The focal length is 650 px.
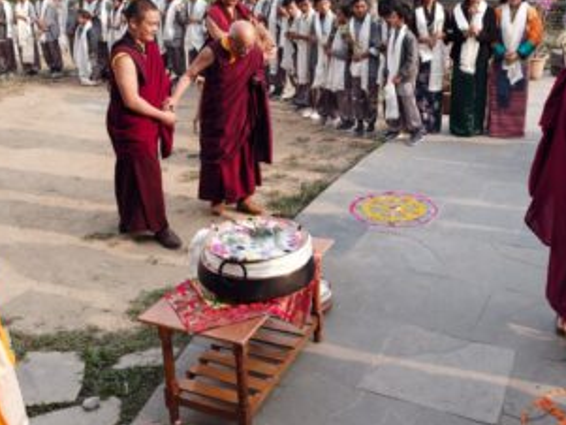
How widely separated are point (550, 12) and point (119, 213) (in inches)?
455

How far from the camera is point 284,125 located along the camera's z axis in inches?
359

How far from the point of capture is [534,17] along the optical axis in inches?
290

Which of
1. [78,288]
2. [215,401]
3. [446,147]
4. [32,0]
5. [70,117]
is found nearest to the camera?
[215,401]

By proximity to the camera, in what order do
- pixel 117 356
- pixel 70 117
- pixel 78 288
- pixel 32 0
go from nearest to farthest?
pixel 117 356
pixel 78 288
pixel 70 117
pixel 32 0

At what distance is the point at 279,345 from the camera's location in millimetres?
3760

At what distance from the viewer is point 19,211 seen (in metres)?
6.43

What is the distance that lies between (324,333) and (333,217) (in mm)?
1828

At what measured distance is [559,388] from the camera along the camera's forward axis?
358 cm

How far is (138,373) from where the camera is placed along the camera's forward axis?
3897 mm

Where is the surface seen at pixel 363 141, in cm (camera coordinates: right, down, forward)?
(103, -91, 821)

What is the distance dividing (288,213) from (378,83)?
2.94 metres

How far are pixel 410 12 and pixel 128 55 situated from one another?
4.46 metres

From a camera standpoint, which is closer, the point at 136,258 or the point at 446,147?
the point at 136,258

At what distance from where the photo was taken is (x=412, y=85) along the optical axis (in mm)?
7786

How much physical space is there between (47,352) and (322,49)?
19.2ft

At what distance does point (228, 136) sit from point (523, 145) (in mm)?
3800

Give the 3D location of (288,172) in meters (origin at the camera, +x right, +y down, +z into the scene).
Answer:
(0.07, -0.46, 7.17)

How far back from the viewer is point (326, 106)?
29.9 feet

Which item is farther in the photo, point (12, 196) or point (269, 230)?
point (12, 196)

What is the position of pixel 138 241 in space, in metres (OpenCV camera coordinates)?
(-1.22, 0.22, 5.67)

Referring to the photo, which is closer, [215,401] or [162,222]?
[215,401]

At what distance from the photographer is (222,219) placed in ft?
19.6
